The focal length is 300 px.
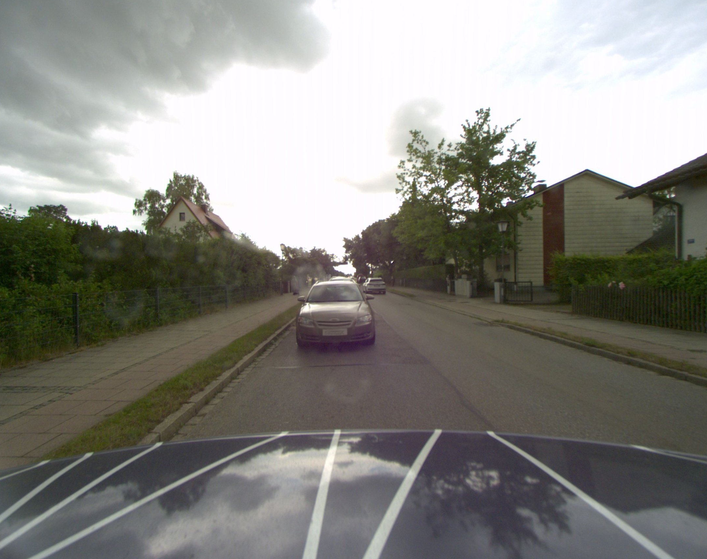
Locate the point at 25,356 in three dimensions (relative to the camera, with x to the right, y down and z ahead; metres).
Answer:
(-5.48, 1.28, 4.67)

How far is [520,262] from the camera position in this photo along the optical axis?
22.1 meters

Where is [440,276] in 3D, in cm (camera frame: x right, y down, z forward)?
(709, -25, 2512)

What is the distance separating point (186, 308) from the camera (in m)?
9.48

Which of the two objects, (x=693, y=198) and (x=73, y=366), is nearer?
(x=73, y=366)

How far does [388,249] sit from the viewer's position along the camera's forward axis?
155 feet

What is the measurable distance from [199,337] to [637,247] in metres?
28.3

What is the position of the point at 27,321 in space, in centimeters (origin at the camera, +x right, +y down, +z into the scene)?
(-572, 73, 491)

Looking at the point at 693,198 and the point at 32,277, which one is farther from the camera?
the point at 693,198

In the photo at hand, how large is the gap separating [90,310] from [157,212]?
4276 cm

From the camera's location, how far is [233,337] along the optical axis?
769 cm

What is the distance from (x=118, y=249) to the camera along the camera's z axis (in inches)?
316

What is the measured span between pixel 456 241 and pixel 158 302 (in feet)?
54.9

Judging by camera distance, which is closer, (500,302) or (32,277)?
(32,277)

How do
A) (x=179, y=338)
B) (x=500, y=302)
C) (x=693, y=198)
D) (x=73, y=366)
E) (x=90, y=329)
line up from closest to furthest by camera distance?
1. (x=73, y=366)
2. (x=90, y=329)
3. (x=179, y=338)
4. (x=693, y=198)
5. (x=500, y=302)

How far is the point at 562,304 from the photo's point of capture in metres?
15.0

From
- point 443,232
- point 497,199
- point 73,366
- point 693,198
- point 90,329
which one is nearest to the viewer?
point 73,366

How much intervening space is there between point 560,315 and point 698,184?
6.48 m

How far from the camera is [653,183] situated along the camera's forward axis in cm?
1274

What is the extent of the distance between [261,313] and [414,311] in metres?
6.91

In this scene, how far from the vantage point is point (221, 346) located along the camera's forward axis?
6802 mm

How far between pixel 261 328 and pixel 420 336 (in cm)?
470

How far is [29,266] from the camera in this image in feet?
19.0
